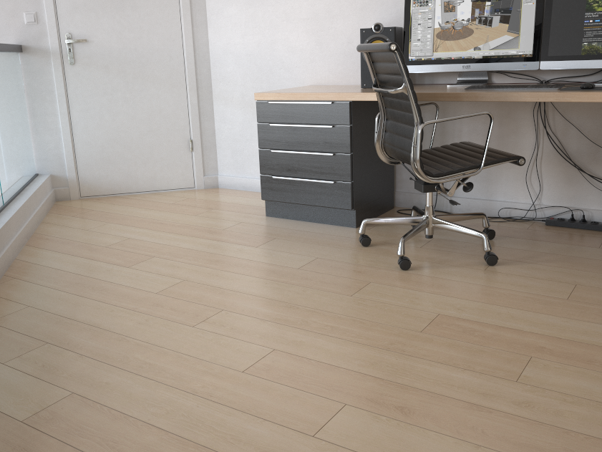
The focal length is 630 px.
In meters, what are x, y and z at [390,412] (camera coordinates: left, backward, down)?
(-0.25, -1.77, 0.52)

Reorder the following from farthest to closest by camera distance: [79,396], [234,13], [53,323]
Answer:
[234,13] > [53,323] > [79,396]

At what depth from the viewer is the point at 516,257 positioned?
9.79ft

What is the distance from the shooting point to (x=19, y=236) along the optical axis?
133 inches

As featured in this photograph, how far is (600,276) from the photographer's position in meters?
2.71

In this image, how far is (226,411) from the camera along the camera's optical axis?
1.81 metres

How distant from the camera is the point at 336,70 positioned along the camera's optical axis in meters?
4.00

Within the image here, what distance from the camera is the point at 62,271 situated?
9.97ft

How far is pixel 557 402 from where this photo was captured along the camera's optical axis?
1797 mm

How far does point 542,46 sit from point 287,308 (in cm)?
189

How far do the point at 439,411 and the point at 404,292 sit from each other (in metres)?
0.88

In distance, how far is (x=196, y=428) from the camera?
1.73m

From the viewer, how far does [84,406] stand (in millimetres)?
1853

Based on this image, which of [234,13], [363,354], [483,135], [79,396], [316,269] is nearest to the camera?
[79,396]

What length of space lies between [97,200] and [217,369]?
2823 millimetres

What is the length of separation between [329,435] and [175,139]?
10.9ft

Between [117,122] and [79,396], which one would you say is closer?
[79,396]

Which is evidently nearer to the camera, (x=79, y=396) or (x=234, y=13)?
(x=79, y=396)

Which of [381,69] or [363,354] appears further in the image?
[381,69]

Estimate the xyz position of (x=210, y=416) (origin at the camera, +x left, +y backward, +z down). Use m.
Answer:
(0.25, -1.78, 0.53)

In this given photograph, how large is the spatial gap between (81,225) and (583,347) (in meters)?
2.89

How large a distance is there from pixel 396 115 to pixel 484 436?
67.1 inches

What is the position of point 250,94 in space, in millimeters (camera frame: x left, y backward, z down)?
(350, -4404, -919)
